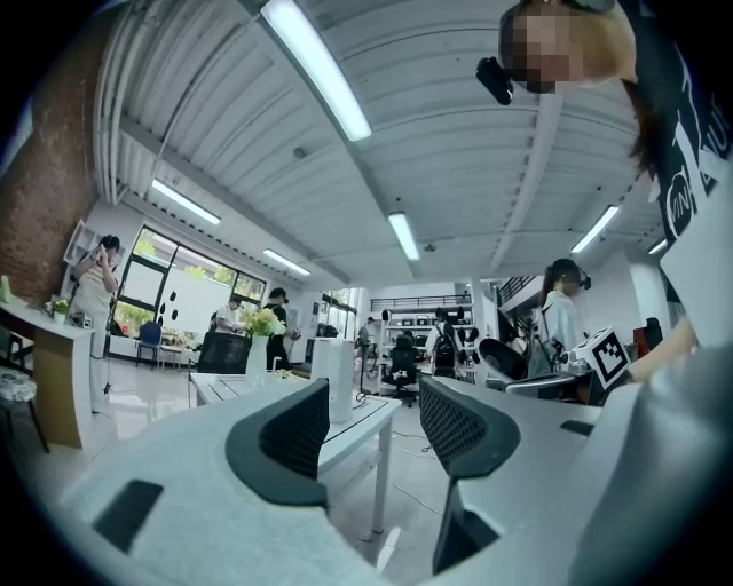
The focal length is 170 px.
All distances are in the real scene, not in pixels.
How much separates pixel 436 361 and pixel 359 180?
240.0cm

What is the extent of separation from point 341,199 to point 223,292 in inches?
148.41

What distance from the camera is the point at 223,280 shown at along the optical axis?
3562 mm

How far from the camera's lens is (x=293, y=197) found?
85.70 inches

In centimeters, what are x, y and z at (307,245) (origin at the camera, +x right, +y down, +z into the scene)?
(-131.7, -100.6, 343.4)

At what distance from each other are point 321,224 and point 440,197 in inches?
75.37

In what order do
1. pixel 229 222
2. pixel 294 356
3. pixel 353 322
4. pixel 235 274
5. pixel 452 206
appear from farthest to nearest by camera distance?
pixel 353 322
pixel 294 356
pixel 235 274
pixel 229 222
pixel 452 206

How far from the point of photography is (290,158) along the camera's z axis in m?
1.58

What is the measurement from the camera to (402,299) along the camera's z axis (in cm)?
560.8

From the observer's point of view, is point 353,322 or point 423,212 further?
point 353,322

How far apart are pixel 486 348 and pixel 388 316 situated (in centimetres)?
256.0

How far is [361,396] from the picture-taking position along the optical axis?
0.70 meters

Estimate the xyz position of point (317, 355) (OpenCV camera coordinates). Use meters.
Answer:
(-0.161, 0.191, 0.502)

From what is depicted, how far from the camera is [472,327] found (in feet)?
9.79

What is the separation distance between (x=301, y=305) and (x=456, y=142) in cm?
532.4

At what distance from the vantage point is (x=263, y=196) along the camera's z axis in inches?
82.92

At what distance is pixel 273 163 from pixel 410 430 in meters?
3.59

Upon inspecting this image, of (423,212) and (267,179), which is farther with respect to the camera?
(423,212)

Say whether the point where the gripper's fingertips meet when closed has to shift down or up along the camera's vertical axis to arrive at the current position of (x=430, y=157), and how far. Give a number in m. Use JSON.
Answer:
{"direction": "up", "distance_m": 1.522}

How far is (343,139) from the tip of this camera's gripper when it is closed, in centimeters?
185.7

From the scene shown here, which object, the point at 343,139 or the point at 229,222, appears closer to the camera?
the point at 343,139

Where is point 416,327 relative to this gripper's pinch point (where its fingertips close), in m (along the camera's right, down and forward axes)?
(0.924, 0.651, 3.301)

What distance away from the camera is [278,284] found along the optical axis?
15.702 ft

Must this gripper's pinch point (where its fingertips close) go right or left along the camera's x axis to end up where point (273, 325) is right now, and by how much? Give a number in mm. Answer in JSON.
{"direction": "left", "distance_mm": 438}

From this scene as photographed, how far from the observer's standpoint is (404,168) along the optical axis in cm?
170.9

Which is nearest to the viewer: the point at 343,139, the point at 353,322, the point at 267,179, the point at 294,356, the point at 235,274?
the point at 343,139

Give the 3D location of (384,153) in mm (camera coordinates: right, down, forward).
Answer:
(148, -1496, 1553)
